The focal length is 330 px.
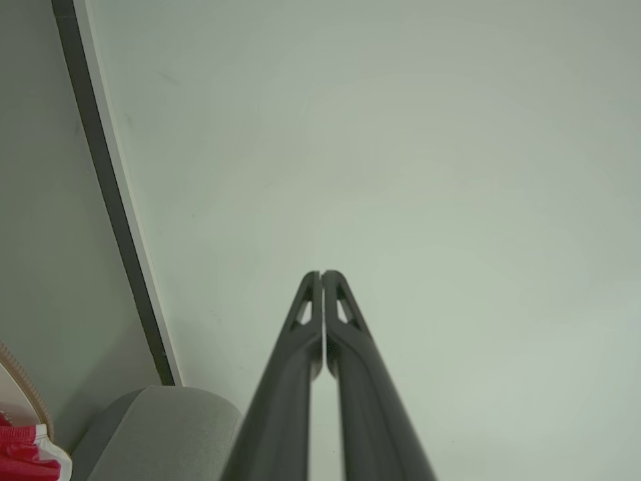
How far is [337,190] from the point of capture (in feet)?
2.317

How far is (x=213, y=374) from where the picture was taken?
0.960 m

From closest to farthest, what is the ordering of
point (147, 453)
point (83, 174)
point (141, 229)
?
1. point (147, 453)
2. point (83, 174)
3. point (141, 229)

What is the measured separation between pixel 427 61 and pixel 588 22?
282 mm

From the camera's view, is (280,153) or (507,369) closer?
(280,153)

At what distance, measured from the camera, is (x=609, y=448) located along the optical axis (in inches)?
42.58

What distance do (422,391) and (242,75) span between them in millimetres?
966

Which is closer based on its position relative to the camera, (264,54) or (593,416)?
(264,54)

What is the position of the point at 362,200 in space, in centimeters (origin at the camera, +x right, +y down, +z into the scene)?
(9.3, -8.7, 71.6)

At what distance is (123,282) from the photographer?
79.3cm

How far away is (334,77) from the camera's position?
614 millimetres

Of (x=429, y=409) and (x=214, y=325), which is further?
(x=429, y=409)

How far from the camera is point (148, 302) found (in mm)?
843

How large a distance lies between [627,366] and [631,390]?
0.401 ft

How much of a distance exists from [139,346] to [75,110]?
59.8 centimetres

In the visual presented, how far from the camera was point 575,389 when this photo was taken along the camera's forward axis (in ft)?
3.124

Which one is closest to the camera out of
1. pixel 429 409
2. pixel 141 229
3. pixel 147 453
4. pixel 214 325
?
pixel 147 453

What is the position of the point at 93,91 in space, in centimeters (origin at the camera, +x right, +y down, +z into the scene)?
(-43.8, -28.9, 61.5)

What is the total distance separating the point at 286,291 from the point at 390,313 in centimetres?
27.8

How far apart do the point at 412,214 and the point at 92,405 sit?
0.825 metres

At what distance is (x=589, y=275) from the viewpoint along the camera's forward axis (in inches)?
30.76

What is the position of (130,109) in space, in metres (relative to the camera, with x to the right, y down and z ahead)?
(-0.378, -0.261, 0.642)

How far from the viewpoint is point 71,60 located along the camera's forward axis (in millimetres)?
599
